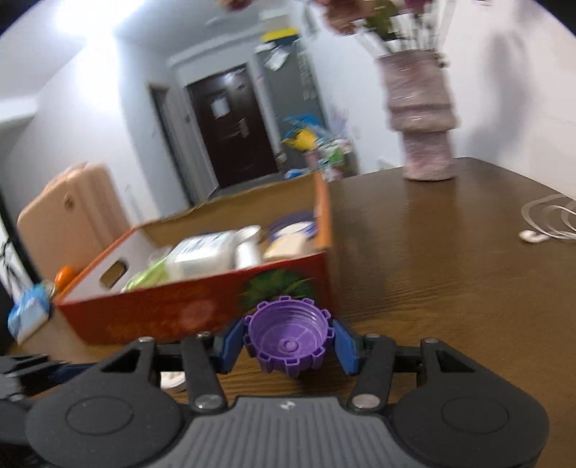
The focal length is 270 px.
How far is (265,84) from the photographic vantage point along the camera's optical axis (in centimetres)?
249.5

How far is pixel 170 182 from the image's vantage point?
3.060 m

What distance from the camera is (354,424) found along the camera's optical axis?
0.052 metres

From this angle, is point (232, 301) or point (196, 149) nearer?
point (232, 301)

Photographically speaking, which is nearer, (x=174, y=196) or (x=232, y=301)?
(x=232, y=301)

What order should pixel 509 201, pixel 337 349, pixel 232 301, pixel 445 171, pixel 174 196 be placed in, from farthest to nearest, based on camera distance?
pixel 174 196
pixel 445 171
pixel 509 201
pixel 232 301
pixel 337 349

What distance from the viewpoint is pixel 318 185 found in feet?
1.040

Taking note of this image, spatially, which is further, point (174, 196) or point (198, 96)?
point (198, 96)

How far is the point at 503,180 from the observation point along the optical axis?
356 mm

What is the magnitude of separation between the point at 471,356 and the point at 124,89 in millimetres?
3386

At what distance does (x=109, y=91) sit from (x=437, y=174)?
3096 mm

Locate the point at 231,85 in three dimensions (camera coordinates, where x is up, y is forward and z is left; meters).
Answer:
(3.003, 3.876, 0.991)

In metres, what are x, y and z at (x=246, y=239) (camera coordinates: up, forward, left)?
(0.026, 0.364, 0.058)

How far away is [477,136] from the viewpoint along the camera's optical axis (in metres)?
0.476

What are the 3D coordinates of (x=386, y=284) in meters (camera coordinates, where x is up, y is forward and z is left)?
(-0.024, 0.230, -0.088)

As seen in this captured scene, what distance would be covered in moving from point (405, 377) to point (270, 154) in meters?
4.794

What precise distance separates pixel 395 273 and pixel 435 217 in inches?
5.19

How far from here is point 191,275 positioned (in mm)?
300

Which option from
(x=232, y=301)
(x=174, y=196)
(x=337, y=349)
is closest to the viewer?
(x=337, y=349)

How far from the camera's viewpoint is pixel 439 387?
0.197ft

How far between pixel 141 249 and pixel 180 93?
4.703m

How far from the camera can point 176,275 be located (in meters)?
0.305

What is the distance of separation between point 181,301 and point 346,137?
2.103 m
